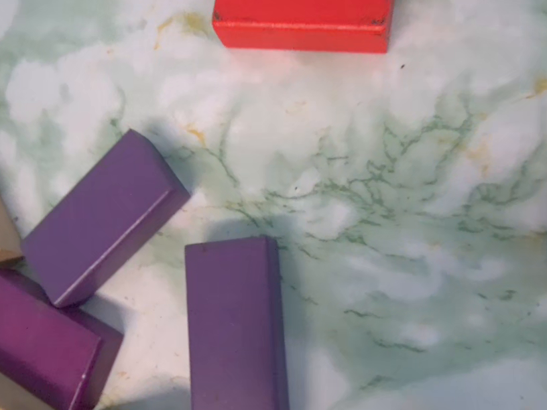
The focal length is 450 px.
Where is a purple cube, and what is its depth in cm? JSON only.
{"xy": [127, 198], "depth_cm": 16.0}
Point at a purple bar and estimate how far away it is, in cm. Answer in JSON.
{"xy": [234, 270], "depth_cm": 14.6}
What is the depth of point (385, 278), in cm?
14.8
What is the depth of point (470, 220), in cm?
14.3
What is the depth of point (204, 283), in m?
0.15
